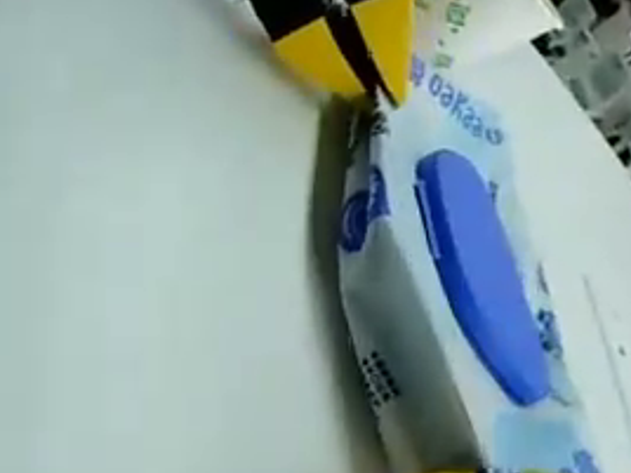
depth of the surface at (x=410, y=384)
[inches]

5.3 inches

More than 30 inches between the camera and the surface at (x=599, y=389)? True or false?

false

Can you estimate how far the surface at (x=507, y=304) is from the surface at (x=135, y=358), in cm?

12.5 centimetres

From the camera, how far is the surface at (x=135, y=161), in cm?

13.1 centimetres

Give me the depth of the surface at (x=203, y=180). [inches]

5.8 inches

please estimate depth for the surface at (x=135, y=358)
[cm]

10.7 centimetres

